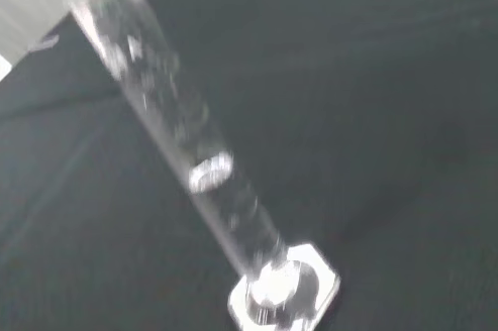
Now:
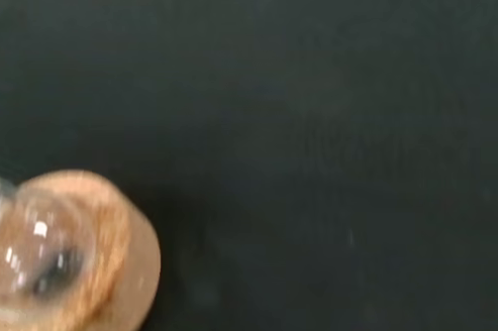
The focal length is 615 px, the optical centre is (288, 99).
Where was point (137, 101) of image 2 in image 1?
out of view
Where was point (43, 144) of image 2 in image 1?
out of view
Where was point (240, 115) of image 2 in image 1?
out of view
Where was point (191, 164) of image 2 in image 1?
out of view
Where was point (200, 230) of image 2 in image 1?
out of view
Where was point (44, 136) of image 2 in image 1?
out of view
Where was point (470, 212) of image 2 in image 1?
out of view
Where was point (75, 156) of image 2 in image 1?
out of view
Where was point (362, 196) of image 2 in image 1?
out of view
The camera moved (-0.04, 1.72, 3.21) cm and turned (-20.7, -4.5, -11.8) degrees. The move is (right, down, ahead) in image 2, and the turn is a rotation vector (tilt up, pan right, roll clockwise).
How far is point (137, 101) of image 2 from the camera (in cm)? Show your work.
Match in image 1: out of view, so can't triangulate
Estimated depth ≈ 32.2 cm
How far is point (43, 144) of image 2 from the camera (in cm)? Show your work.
Match in image 1: out of view, so can't triangulate
Estimated depth ≈ 32.1 cm
